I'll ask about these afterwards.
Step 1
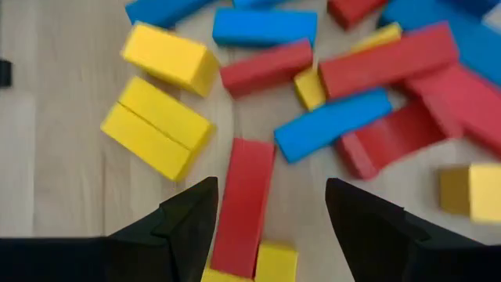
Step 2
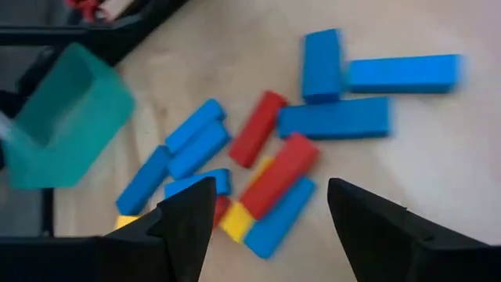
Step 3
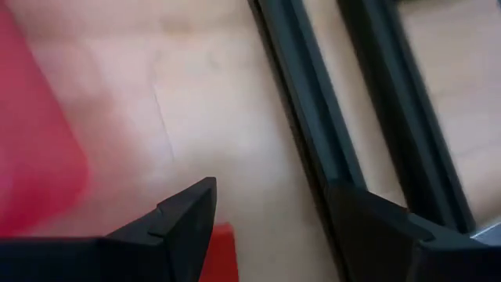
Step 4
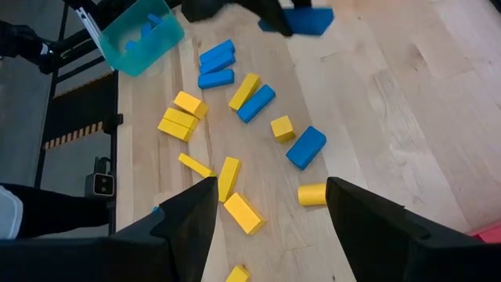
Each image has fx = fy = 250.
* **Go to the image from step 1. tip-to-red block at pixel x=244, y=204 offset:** Left by 0.015 m, down by 0.044 m, forward by 0.049 m.
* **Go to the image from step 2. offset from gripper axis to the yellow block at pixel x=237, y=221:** Left by 0.022 m, down by 0.085 m.
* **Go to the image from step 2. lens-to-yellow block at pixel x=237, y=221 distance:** 0.218 m.
